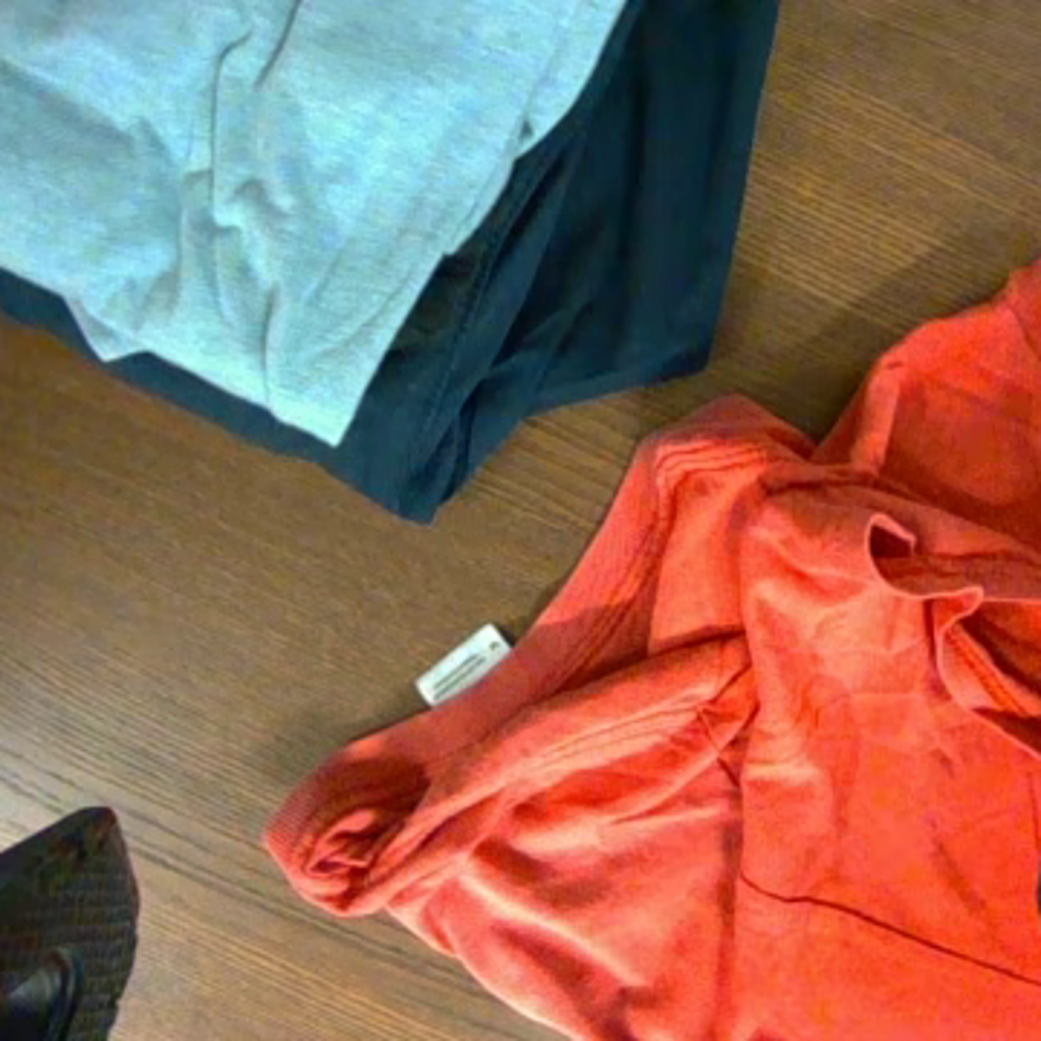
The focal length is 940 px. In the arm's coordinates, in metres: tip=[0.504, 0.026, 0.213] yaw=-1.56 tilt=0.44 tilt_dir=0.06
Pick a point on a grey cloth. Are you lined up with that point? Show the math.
Grey cloth: pixel (247, 146)
Spot straight below the gripper: (608, 612)
Gap right in the image ≈ -0.093 m
Gap up in the image ≈ 0.126 m
Image right, in the arm's axes = (cos(yaw), sin(yaw)) = (cos(-1.56), sin(-1.56)) = (0.011, -1.000)
Image up, in the arm's axes = (-sin(yaw), cos(yaw)) = (1.000, 0.011)
Move = gap right · image right + gap up · image up = -0.093 · (0.011, -1.000) + 0.126 · (1.000, 0.011) = (0.125, 0.094) m
Goal = tip + move = (0.504, 0.026) + (0.125, 0.094) = (0.629, 0.120) m
Length of the move = √(0.125² + 0.094²) = 0.156 m
Lined up (within 0.02 m)? 0.156 ≥ 0.02, so no
